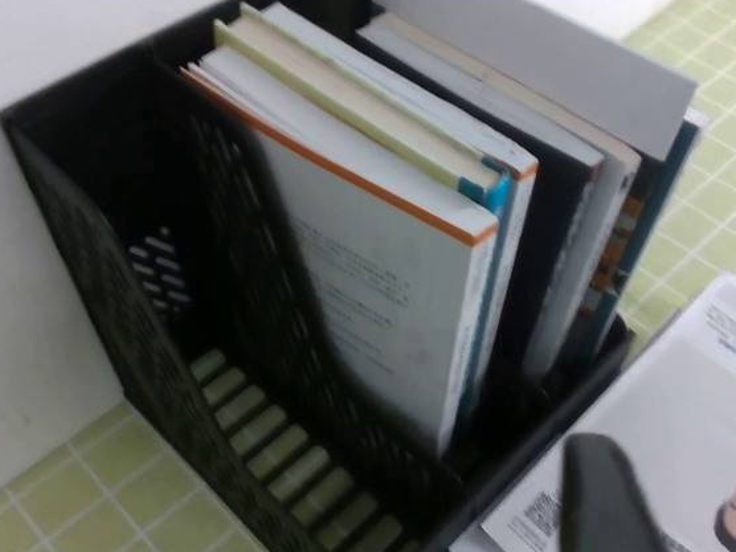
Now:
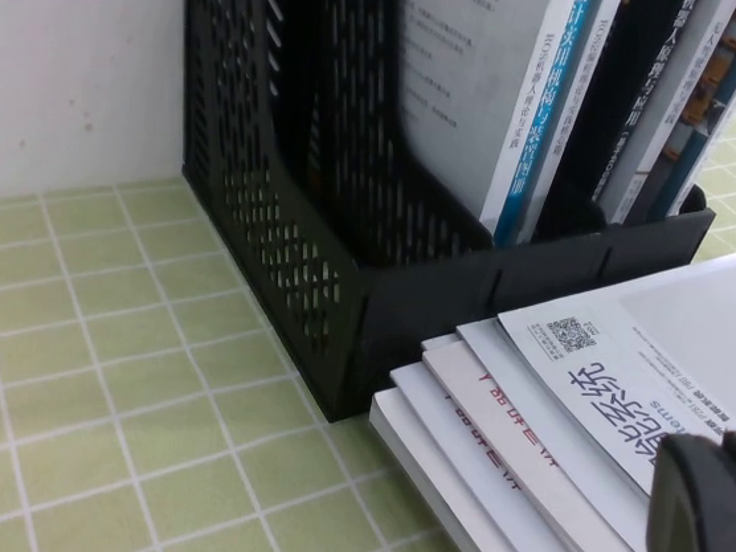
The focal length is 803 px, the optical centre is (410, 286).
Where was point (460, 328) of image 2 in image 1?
[452, 549]
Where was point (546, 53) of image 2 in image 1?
[466, 336]
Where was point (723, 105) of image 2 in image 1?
[626, 273]
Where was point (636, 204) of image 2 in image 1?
[564, 344]
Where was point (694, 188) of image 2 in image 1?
[614, 322]
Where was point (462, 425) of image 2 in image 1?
out of view
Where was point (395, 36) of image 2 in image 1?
[306, 293]
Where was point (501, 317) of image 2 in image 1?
[484, 526]
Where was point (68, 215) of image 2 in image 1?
[43, 503]
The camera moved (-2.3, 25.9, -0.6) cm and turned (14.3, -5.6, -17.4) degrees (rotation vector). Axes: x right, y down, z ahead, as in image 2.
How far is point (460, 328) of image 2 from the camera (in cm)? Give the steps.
Match in image 1: (452, 549)
Lens distortion: small
With the camera's turn undone = (452, 549) rotated by (-14.3, 5.6, 17.4) degrees = (416, 809)
Disparity in y = 809 - 328 = 481 px
Pixels from centre = 809 - 286 = 523 px
Depth = (focal length * move down - pixels from centre * move ahead) / disparity = (803 * 25.9 - 523 * (-0.6)) / 481 = (20797.7 - (-313.8)) / 481 = 21111.5 / 481 = 43.9 cm
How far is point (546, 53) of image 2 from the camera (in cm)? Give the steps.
Match in image 1: (466, 336)
Lens distortion: small
With the camera's turn undone = (466, 336) rotated by (-14.3, 5.6, 17.4) degrees = (499, 572)
Disparity in y = 572 - 53 = 519 px
Pixels from centre = 572 - 286 = 286 px
Depth = (focal length * move down - pixels from centre * move ahead) / disparity = (803 * 25.9 - 286 * (-0.6)) / 519 = (20797.7 - (-171.6)) / 519 = 20969.3 / 519 = 40.4 cm
